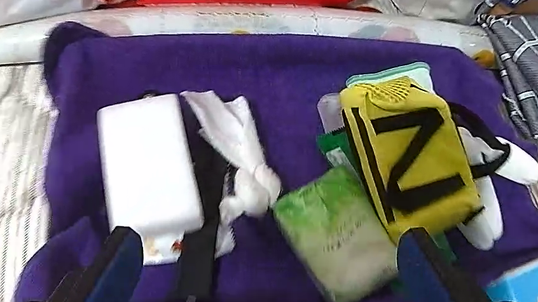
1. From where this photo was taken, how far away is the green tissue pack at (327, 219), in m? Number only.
0.222
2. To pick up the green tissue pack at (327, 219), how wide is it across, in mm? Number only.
51
